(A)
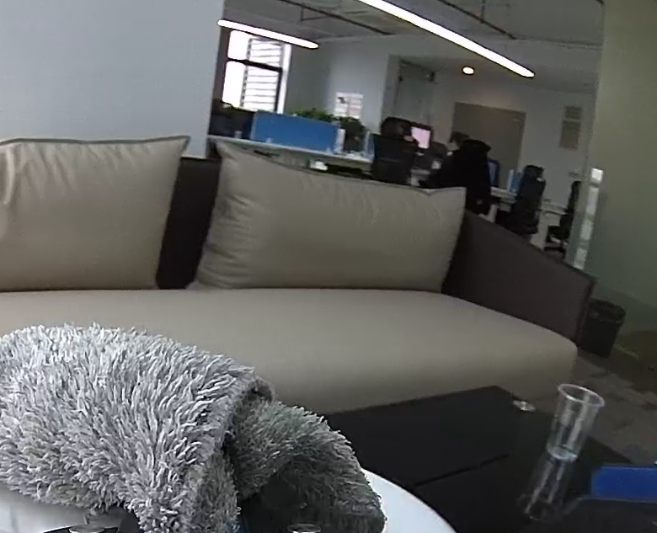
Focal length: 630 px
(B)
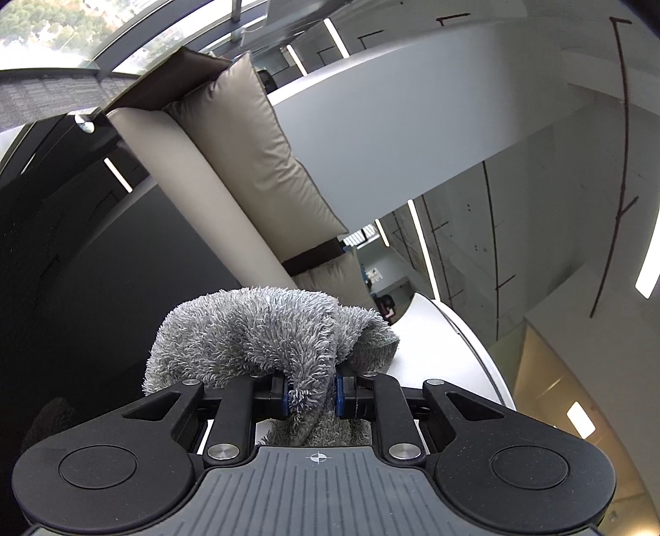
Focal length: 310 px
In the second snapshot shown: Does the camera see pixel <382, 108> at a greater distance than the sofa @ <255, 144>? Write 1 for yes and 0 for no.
1
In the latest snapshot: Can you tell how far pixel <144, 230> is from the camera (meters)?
0.37 m.
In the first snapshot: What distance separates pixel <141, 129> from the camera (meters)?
1.82 m.
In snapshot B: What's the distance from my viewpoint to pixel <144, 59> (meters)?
1.97 m.
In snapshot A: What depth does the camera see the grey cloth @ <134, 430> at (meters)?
0.11 m.
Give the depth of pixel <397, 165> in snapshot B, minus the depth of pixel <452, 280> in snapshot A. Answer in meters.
-0.48 m.
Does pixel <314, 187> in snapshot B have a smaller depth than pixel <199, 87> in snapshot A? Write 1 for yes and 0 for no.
1
